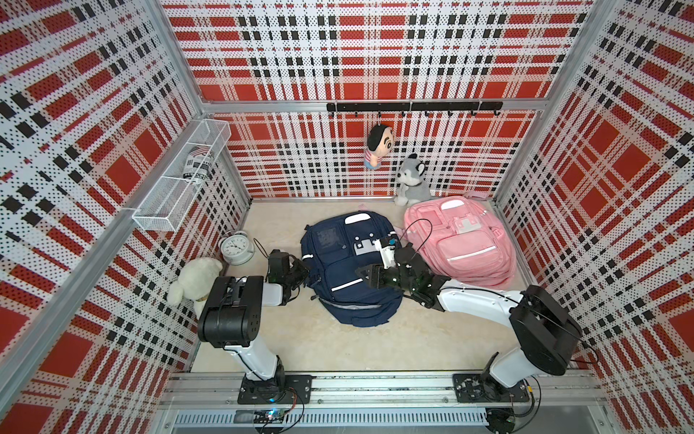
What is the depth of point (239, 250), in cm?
100.4
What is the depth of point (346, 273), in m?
0.945
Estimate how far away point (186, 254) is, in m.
0.854
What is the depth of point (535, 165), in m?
1.019
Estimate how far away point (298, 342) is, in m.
0.843
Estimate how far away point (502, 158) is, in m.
1.118
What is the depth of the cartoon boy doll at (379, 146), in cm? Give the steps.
True size ≈ 15.4 cm
Edge pixels: (376, 168), (382, 125)
Size in pixels = √((382 - 376)² + (168 - 125)²) = 43 px
Focal length ≈ 260 px
Depth = focal length · true size / size in pixels = 260 · 15.4 / 43 = 93.1 cm
